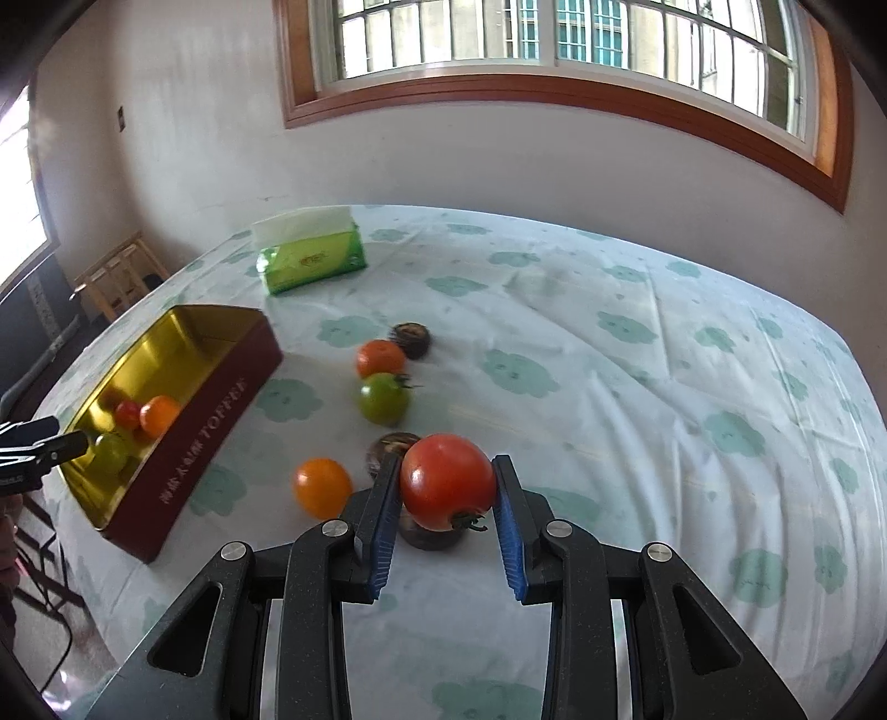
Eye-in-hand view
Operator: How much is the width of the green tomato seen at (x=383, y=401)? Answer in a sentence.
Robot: The estimated width of the green tomato seen at (x=383, y=401) is 1.3 inches.
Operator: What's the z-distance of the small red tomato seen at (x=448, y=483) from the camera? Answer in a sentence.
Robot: The z-distance from the camera to the small red tomato seen at (x=448, y=483) is 3.9 inches.
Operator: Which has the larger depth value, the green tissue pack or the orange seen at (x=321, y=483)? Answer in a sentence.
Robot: Comparing the orange seen at (x=321, y=483) and the green tissue pack, the more distant object is the green tissue pack.
